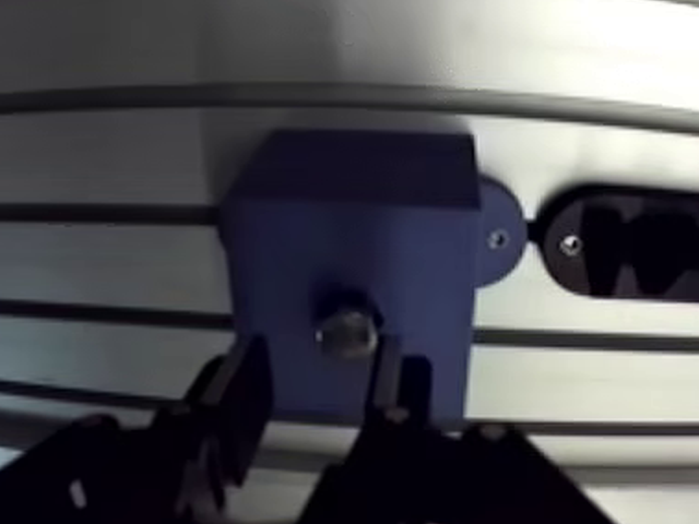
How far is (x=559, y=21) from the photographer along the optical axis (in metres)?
0.231

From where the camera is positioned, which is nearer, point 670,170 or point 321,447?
point 670,170

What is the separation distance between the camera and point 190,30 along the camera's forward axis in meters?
0.248

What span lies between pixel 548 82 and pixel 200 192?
14.0 centimetres

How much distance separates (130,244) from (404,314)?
5.55 inches

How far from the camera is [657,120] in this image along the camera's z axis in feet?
0.814

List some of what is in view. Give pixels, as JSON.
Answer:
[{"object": "screw", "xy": [497, 238]}]

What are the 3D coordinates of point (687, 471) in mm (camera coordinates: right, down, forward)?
(168, 106, 316)

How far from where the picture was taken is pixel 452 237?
0.197m

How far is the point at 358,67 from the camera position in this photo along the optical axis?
9.78 inches

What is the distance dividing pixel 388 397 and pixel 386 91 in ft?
0.471

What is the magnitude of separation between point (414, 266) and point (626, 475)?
7.62 inches

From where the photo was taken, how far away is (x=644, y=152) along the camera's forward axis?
0.814 feet

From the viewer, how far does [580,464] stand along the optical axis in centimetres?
32.3

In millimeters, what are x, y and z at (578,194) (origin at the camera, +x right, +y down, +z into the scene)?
(85, -26, 255)

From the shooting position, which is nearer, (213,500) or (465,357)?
(213,500)

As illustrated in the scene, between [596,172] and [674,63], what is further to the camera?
[596,172]

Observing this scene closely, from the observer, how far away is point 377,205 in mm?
197
